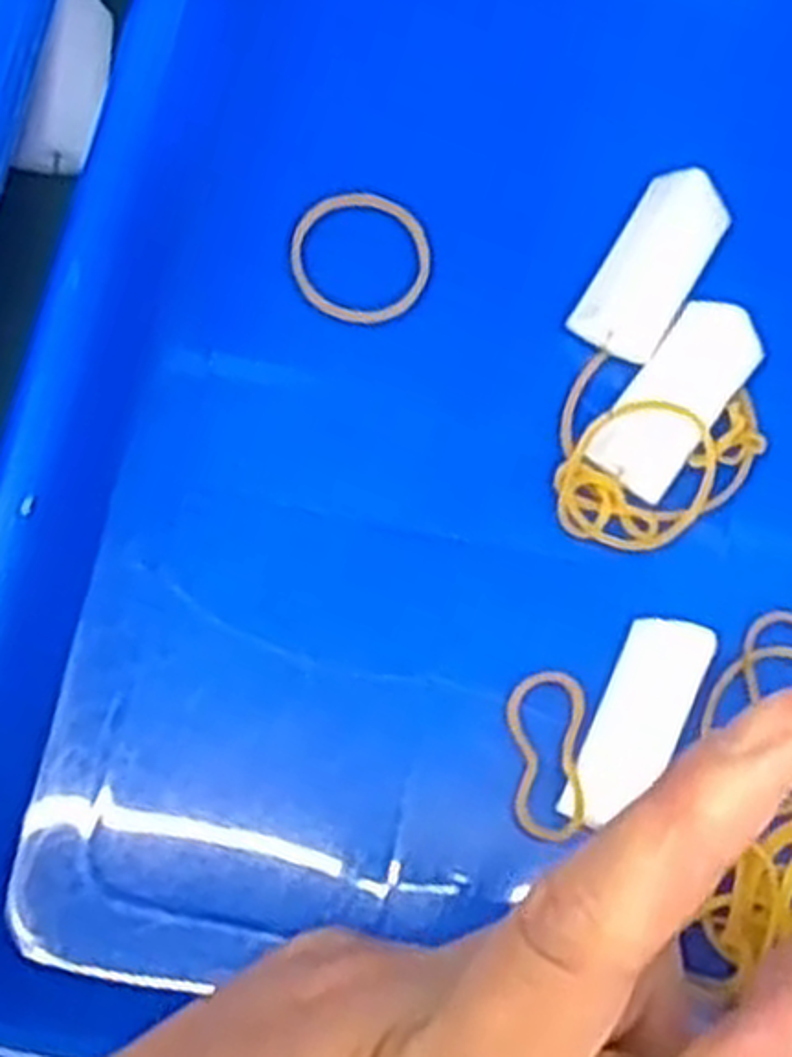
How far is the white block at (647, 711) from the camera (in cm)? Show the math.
Opposite edges: (683, 620), (593, 830)
True span ≈ 4.7 cm
Span in the image = √((683 − 593)² + (830 − 620)²) = 228 px
Focal length ≈ 1410 px
Depth = focal length × true span / span in the image = 1410 × 4.7 / 228 = 29.1 cm
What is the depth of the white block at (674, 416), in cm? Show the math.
Opposite edges: (741, 306), (616, 481)
True span ≈ 4.8 cm
Span in the image = √((741 − 616)² + (481 − 306)²) = 215 px
Depth = focal length × true span / span in the image = 1410 × 4.8 / 215 = 31.5 cm
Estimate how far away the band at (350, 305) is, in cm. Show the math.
Opposite edges: (286, 257), (433, 257)
True span ≈ 3.4 cm
Span in the image = 433 − 286 = 147 px
Depth = focal length × true span / span in the image = 1410 × 3.4 / 147 = 32.6 cm
